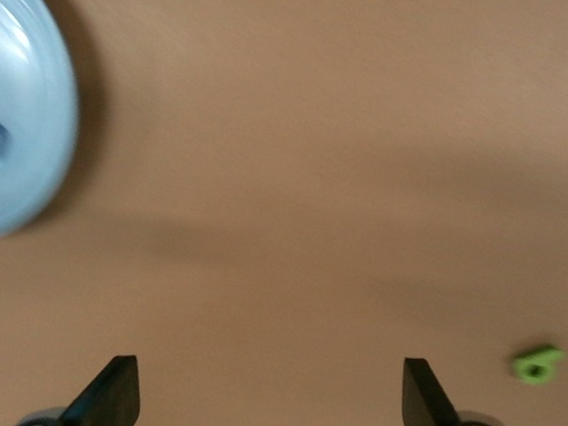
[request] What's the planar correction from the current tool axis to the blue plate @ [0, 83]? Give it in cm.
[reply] The gripper should go 18.5 cm to the left and 13.5 cm up.
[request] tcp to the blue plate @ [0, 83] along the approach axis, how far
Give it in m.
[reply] Something like 0.138 m.
